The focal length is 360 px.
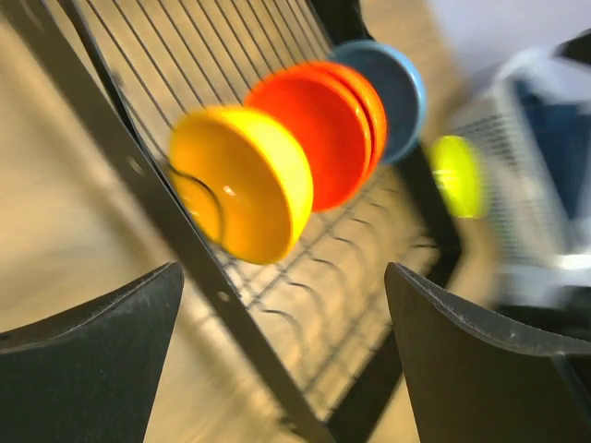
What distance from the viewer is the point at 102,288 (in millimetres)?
239

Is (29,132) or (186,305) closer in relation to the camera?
(29,132)

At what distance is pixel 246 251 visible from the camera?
0.257m

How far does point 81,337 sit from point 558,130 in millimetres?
650

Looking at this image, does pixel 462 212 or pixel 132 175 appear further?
pixel 462 212

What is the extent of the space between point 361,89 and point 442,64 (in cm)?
42.4

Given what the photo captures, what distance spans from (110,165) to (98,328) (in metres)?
0.197

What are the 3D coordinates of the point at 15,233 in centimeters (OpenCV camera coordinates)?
(-17.0, 0.4, 21.5)

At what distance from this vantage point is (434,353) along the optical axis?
0.098 meters

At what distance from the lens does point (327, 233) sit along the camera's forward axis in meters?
0.372

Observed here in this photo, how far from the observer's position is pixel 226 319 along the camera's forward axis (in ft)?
0.898

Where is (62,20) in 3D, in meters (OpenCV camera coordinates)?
(-0.162, -0.141, 0.245)

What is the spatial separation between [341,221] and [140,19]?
255mm

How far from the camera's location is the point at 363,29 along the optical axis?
0.379 m

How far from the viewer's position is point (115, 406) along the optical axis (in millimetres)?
96

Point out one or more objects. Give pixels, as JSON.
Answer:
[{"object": "curved divider wire", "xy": [209, 189]}]

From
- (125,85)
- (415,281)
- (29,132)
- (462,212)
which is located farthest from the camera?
(462,212)

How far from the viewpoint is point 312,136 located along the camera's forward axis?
0.276 meters
